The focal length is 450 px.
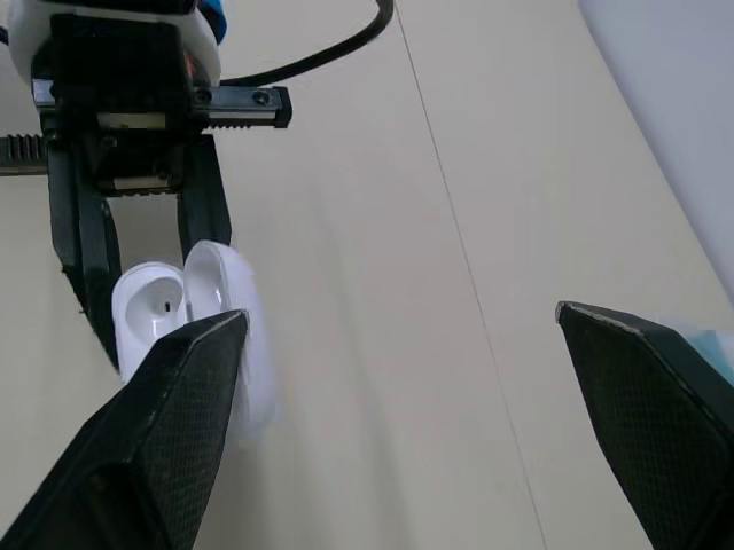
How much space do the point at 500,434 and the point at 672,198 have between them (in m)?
0.409

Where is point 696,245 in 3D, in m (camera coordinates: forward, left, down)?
(0.506, -0.375, -0.035)

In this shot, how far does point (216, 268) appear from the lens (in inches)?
4.43

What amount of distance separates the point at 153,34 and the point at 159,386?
116 mm

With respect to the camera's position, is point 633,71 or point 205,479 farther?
point 633,71

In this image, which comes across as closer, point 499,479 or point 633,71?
point 499,479

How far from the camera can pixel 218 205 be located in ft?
0.504

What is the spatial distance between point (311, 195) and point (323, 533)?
0.208 m

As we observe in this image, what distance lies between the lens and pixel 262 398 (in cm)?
9.9

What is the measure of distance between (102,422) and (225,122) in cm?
11.5

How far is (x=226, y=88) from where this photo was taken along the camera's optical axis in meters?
0.147

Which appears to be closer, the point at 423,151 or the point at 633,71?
the point at 423,151

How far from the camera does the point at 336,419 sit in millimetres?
254

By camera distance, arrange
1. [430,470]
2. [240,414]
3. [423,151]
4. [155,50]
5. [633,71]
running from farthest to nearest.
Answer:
[633,71] > [423,151] > [430,470] > [155,50] > [240,414]

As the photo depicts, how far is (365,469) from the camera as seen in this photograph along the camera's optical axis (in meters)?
0.248

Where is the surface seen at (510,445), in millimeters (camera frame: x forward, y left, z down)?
(292, -93, 111)

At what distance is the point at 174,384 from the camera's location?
6.6 cm

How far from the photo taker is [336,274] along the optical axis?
0.974 feet

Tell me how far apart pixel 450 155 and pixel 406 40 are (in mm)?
143

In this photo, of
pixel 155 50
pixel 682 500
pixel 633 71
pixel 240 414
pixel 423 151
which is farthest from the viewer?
pixel 633 71

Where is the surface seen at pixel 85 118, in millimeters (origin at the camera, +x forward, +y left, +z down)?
(127, 81, -45)

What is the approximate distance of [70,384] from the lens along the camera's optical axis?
209 mm

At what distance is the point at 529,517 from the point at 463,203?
0.237m
